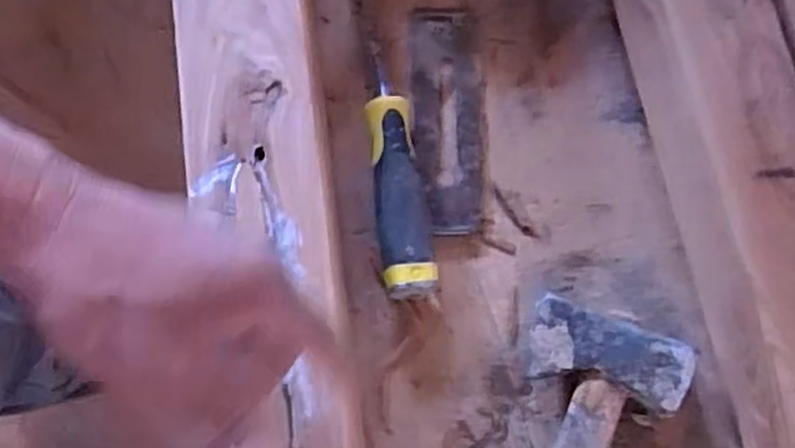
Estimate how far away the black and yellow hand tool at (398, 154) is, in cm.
47.2
